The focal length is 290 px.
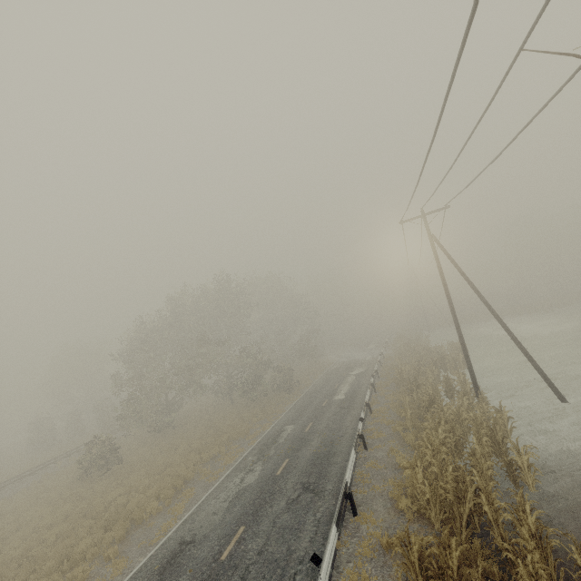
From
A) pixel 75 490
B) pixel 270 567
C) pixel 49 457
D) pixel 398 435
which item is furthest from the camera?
pixel 49 457

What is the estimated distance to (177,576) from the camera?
379 inches

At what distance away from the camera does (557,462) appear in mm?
11148

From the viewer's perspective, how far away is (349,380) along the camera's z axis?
100ft

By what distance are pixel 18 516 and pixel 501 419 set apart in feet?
93.4

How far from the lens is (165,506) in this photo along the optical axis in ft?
49.5

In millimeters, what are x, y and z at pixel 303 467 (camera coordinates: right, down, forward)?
(666, 8973, 14688)

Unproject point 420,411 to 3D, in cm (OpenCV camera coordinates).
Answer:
(802, 746, 1789)

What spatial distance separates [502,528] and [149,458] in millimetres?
22408

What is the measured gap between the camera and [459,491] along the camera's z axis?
30.1 ft

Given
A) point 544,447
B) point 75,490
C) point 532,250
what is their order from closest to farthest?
1. point 544,447
2. point 75,490
3. point 532,250

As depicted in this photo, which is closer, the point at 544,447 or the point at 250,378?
the point at 544,447

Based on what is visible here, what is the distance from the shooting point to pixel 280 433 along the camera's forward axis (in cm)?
2053

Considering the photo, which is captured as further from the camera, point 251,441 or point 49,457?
point 49,457

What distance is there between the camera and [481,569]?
7578 mm

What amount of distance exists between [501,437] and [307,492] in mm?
8443

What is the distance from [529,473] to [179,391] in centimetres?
2754

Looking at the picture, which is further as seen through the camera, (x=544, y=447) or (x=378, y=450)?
(x=378, y=450)
